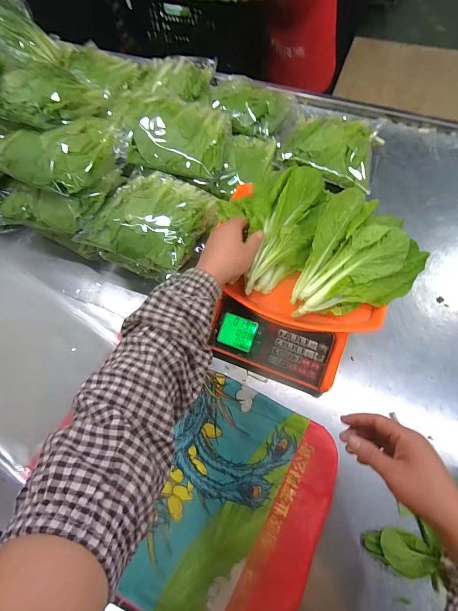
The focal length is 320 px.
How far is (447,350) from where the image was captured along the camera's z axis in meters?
0.562

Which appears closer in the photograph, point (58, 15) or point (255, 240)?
point (255, 240)

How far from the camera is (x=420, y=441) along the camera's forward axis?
327mm

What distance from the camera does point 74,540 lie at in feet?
0.651

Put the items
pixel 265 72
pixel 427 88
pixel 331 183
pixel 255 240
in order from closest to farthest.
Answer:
pixel 255 240, pixel 331 183, pixel 265 72, pixel 427 88

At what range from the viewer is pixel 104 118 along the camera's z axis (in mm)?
666

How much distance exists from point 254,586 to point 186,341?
36.3 centimetres

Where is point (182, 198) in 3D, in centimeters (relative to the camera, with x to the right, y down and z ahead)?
(-8.5, -19.6, 58.3)

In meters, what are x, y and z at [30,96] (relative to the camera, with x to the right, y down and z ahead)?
(-0.350, -0.368, 0.566)

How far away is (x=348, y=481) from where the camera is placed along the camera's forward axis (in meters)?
0.499

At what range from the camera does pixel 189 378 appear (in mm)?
360

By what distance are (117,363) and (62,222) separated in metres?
0.397

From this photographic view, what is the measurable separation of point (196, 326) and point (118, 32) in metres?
1.300

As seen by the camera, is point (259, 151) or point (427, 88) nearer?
point (259, 151)

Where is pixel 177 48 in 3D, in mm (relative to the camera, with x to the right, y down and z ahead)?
(-198, -980, 1224)

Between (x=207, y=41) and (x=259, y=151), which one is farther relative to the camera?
(x=207, y=41)

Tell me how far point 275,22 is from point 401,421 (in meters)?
1.373

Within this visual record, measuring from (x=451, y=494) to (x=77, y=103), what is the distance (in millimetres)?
818

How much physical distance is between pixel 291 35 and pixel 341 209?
110.8 centimetres

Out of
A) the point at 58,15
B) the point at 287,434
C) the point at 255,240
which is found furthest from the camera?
the point at 58,15

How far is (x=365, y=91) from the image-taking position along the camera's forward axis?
6.546ft

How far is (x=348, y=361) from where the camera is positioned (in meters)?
0.561

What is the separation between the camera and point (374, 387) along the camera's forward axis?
540 mm
